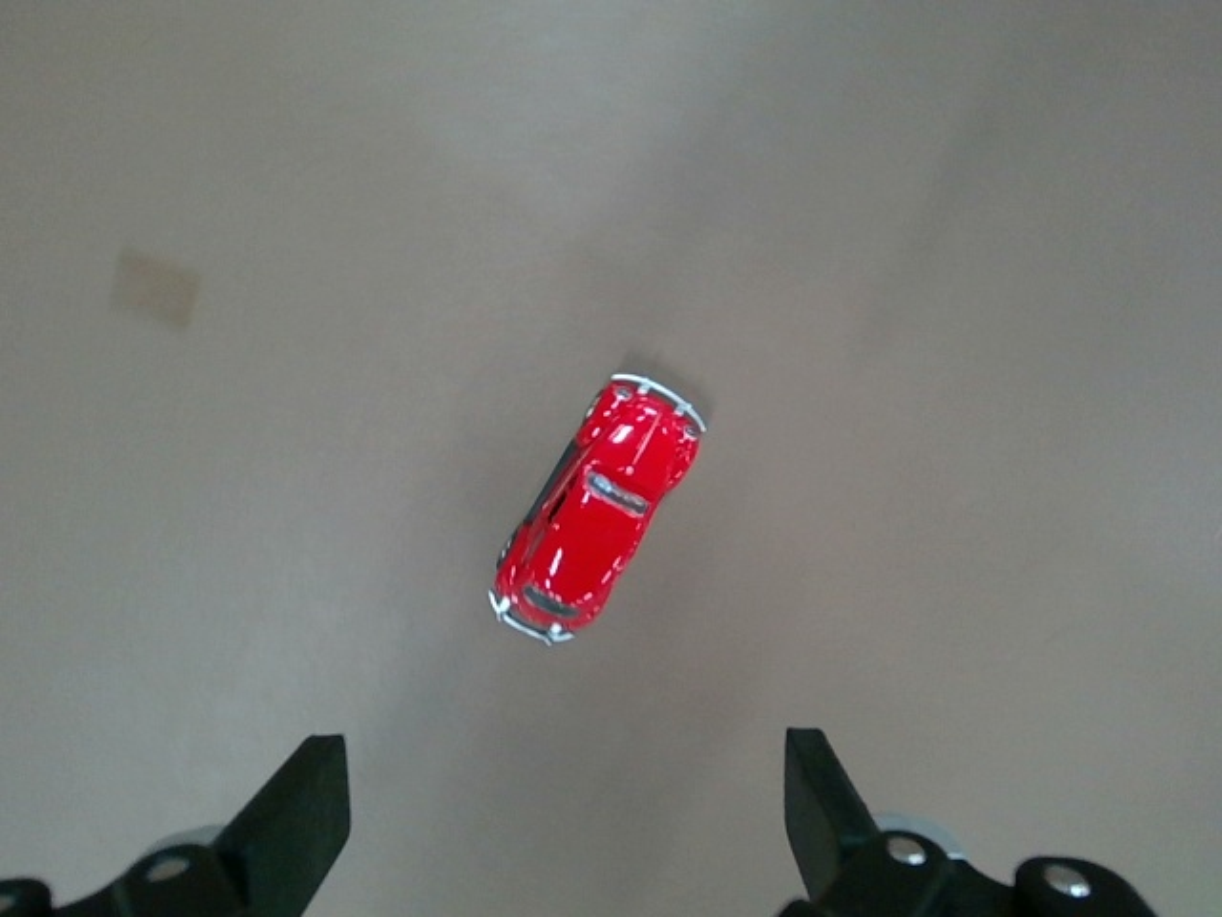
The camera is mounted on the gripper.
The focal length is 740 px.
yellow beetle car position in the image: No yellow beetle car visible
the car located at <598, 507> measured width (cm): 4.5
